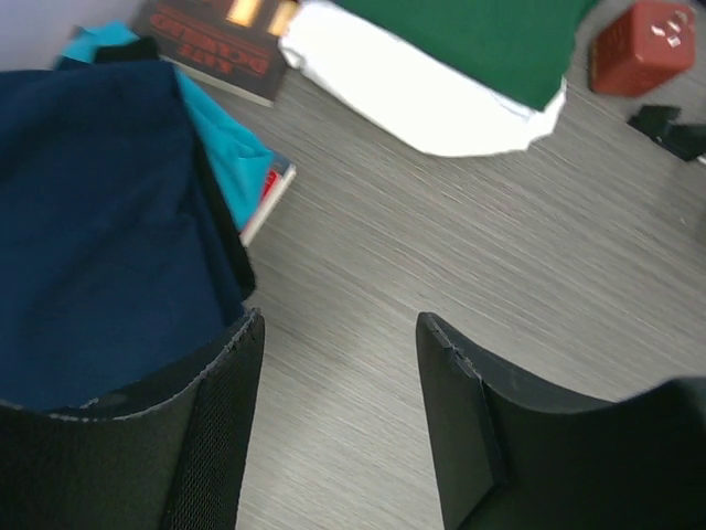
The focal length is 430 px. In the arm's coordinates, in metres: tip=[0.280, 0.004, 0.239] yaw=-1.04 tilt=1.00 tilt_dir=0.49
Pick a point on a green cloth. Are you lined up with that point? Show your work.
Green cloth: pixel (511, 44)
Where the gripper would land if it went straight down: (327, 320)
Offset right in the picture ≈ 0.141 m
Offset up in the picture ≈ 0.216 m
Picture right, in the arm's axes = (cos(yaw), sin(yaw)) = (cos(-1.04), sin(-1.04)) = (0.506, -0.862)
Picture up, in the arm's axes = (-sin(yaw), cos(yaw)) = (0.862, 0.506)
Move = offset right × picture right + offset up × picture up = 0.141 × (0.506, -0.862) + 0.216 × (0.862, 0.506) = (0.258, -0.012) m
New position = tip + move = (0.280, 0.004) + (0.258, -0.012) = (0.538, -0.008) m
Length of the move = √(0.258² + (-0.012)²) = 0.258 m
Lined up (within 0.02 m)? 0.258 ≥ 0.02, so no
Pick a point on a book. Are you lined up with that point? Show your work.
Book: pixel (222, 41)
Where the gripper would land if it went straight down: (327, 320)
Offset right in the picture ≈ -0.094 m
Offset up in the picture ≈ 0.236 m
Picture right, in the arm's axes = (cos(yaw), sin(yaw)) = (cos(-1.04), sin(-1.04)) = (0.506, -0.862)
Picture up, in the arm's axes = (-sin(yaw), cos(yaw)) = (0.862, 0.506)
Move = offset right × picture right + offset up × picture up = -0.094 × (0.506, -0.862) + 0.236 × (0.862, 0.506) = (0.156, 0.200) m
New position = tip + move = (0.280, 0.004) + (0.156, 0.200) = (0.436, 0.204) m
Length of the move = √(0.156² + 0.200²) = 0.254 m
Lined up (within 0.02 m)? 0.254 ≥ 0.02, so no
